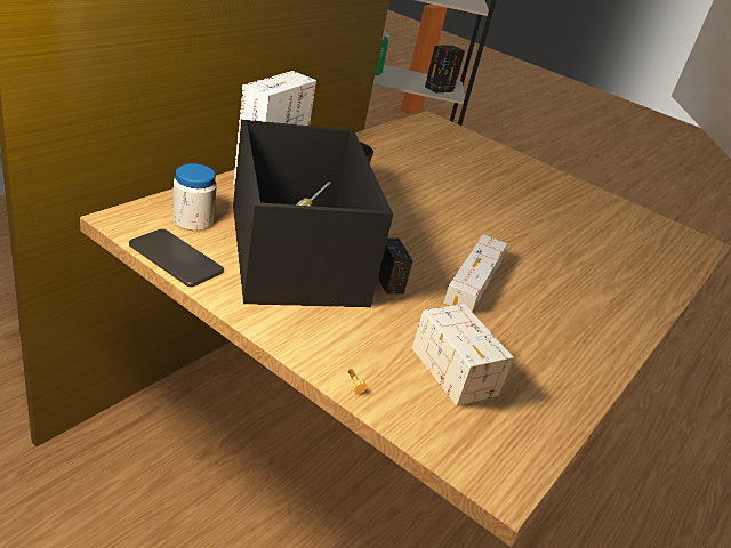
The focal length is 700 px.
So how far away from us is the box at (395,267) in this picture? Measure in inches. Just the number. 43.8
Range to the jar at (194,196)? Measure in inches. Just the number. 45.1
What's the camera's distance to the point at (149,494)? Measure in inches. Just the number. 62.2
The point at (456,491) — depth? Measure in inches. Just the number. 32.7
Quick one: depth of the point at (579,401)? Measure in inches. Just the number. 39.6
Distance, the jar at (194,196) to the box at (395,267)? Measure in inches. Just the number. 13.8
